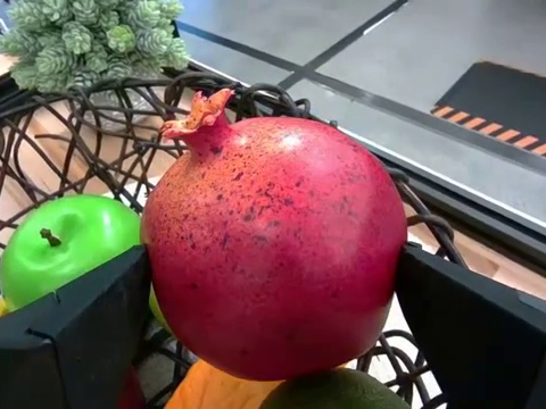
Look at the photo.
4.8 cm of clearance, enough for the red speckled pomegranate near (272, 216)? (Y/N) N
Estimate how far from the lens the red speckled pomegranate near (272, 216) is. 8.4 cm
